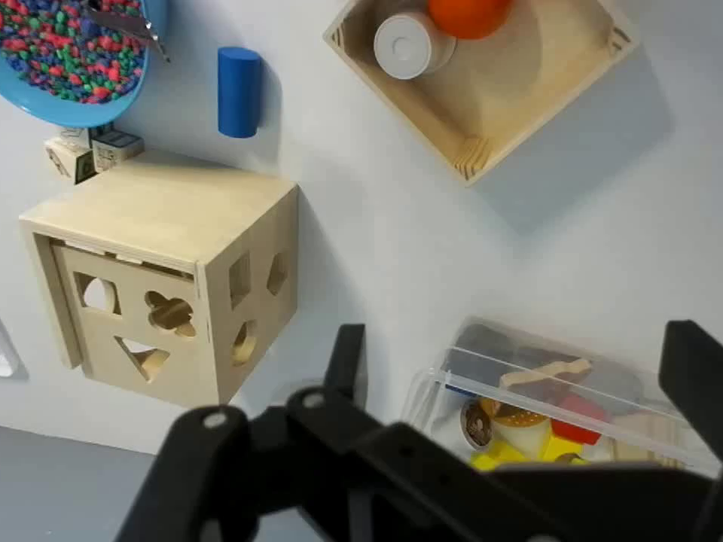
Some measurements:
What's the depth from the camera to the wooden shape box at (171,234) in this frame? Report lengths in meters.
Roughly 0.38 meters.
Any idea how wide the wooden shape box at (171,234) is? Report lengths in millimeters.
Roughly 217 millimeters.
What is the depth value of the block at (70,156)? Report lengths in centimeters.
Roughly 48 centimeters.
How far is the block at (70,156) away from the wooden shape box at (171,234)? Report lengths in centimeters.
Roughly 18 centimeters.
